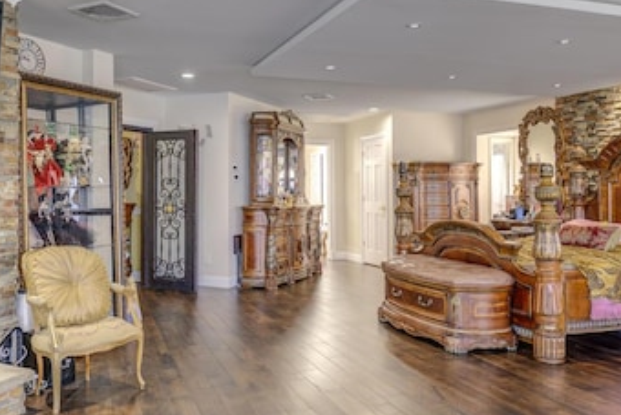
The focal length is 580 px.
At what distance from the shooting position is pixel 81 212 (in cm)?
450

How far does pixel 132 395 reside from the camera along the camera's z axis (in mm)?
3503

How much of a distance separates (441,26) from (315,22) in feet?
3.01

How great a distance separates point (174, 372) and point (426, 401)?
5.55ft

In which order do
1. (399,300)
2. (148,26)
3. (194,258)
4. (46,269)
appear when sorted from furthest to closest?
(194,258)
(399,300)
(148,26)
(46,269)

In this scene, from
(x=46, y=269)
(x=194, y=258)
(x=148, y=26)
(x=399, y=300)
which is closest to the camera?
(x=46, y=269)

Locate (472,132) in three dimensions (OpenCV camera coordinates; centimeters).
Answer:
(259, -122, 948)

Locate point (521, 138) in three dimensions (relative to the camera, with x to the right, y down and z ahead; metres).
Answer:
(2.92, -0.98, 8.22)

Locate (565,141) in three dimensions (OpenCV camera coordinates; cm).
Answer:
(320, -84, 748)

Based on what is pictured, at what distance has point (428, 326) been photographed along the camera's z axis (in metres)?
4.74

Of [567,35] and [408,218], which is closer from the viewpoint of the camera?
[567,35]

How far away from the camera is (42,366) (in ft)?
11.6

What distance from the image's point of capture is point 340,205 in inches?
412

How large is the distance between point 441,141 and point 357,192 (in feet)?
5.49

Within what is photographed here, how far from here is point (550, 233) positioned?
4.34 m

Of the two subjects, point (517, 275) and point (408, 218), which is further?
point (408, 218)

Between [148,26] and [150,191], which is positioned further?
[150,191]

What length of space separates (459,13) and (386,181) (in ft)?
18.0

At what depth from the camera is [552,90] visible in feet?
23.0

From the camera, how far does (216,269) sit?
7472 mm

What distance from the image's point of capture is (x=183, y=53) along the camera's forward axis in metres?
5.27

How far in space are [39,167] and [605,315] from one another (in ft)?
14.6

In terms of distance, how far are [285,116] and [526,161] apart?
11.3 feet
